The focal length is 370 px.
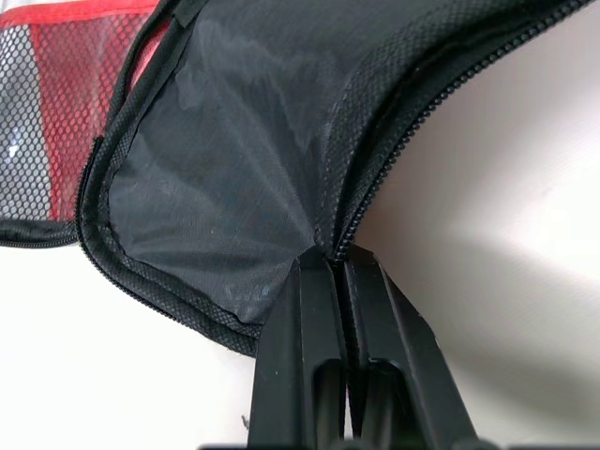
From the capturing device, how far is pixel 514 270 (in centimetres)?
9.6

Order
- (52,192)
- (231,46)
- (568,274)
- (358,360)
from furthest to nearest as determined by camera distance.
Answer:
(52,192) > (231,46) > (568,274) > (358,360)

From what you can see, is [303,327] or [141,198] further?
[141,198]

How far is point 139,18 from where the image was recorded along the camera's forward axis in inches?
6.57

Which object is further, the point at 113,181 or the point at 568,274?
the point at 113,181

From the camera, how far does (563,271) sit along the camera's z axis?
0.305 ft

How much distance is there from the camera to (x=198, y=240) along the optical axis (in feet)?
0.416

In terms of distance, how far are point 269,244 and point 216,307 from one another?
0.084 ft

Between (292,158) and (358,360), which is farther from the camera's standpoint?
(292,158)

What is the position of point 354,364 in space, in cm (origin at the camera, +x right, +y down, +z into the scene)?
(1.0, 2.4, 6.4)

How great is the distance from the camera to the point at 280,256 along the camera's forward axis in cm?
10.6

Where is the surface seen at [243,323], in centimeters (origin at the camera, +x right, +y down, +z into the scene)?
(-1.5, 2.8, 10.6)

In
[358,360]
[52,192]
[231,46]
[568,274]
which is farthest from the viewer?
[52,192]

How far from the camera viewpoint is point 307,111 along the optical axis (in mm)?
101

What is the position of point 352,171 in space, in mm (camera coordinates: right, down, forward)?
(12, -11, 75)

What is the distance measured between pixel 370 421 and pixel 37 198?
18.5 cm

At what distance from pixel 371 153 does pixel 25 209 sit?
0.595ft

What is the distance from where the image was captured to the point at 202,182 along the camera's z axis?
0.438ft

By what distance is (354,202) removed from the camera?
7.6cm

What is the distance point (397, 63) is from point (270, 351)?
56 mm

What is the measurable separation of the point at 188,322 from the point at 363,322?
6.7cm

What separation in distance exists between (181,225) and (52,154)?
95 millimetres

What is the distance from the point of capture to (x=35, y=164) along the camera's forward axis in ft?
0.592
